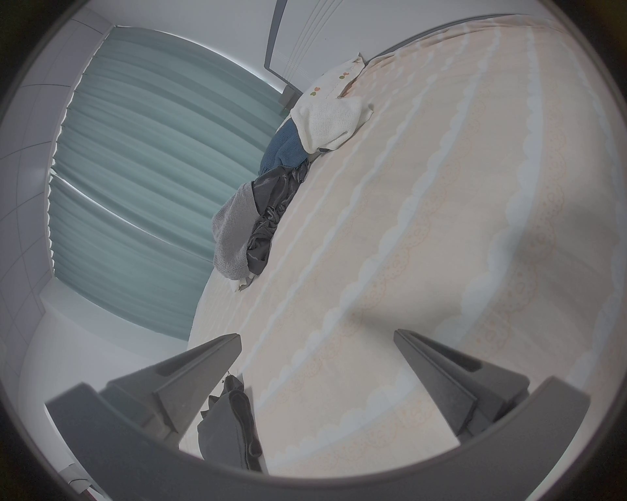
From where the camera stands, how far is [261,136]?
1.251m

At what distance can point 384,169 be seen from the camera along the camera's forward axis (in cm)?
16.6

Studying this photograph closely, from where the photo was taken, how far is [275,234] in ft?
1.162

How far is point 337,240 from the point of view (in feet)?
0.604

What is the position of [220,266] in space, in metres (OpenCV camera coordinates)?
(-0.183, 0.031, 0.311)

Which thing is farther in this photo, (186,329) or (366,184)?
(186,329)

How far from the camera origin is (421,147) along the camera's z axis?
0.439 ft

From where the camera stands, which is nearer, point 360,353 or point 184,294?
point 360,353

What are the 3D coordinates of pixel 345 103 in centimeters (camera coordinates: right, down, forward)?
(5.7, -26.4, 24.2)

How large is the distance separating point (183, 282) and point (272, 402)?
2.079 m

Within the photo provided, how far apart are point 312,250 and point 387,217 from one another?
0.344 feet

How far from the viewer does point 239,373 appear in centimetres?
23.3

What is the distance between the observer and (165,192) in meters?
1.160

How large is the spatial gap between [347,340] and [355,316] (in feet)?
0.066

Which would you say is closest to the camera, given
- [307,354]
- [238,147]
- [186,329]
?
[307,354]

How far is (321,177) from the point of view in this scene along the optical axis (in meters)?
0.294

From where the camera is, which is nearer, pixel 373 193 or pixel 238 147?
pixel 373 193

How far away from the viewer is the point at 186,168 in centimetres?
114.2

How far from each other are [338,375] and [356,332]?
0.122ft

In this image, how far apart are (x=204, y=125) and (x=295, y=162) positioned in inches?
52.99

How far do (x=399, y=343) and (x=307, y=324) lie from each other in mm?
102

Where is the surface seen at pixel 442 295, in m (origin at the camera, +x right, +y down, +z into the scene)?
(0.076, 0.026, 0.083)

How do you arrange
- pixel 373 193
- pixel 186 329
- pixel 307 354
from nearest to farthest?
pixel 307 354
pixel 373 193
pixel 186 329
